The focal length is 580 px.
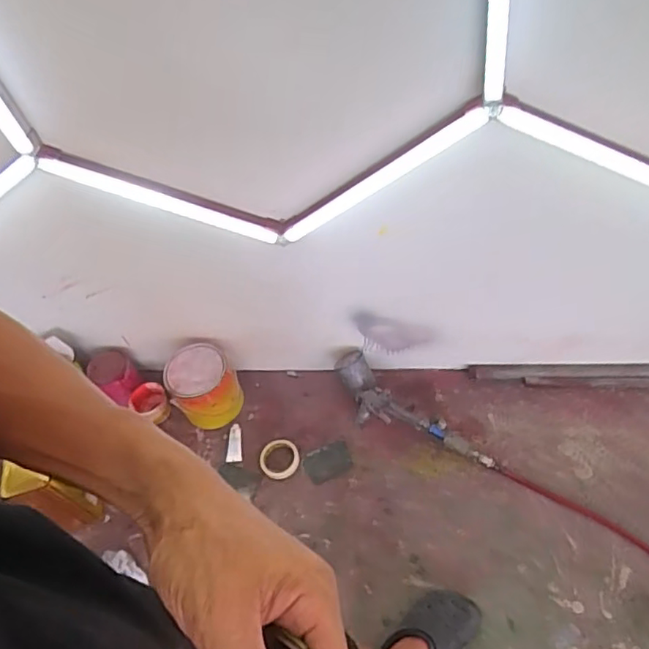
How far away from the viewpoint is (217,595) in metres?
0.256

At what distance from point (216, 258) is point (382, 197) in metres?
0.400

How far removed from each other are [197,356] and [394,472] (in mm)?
577

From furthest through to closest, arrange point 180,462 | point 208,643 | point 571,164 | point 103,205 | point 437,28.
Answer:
point 103,205, point 571,164, point 437,28, point 180,462, point 208,643

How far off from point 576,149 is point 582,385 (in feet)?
2.396

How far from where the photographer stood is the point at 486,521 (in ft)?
4.233

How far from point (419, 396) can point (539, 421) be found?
29.9 cm

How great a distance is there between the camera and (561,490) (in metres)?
1.304

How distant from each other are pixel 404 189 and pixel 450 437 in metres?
0.629

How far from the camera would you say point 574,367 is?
4.750 feet

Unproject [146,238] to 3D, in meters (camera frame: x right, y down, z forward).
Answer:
(-0.372, -0.182, 1.211)

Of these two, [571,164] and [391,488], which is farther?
[391,488]

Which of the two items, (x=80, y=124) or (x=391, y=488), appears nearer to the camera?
(x=80, y=124)

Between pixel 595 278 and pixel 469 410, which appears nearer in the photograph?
pixel 595 278

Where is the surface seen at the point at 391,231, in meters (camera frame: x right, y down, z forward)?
(0.130, -0.180, 1.104)

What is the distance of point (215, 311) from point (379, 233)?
1.645 feet

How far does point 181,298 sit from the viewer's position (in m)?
1.384

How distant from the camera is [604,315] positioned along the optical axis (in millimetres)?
1269

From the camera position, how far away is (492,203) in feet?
3.338

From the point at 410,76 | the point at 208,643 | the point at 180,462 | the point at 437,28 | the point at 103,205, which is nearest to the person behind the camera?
the point at 208,643

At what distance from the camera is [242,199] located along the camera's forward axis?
1217mm

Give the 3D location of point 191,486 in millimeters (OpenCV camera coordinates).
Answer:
(-67, 81, 293)

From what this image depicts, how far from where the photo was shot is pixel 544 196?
99.0cm
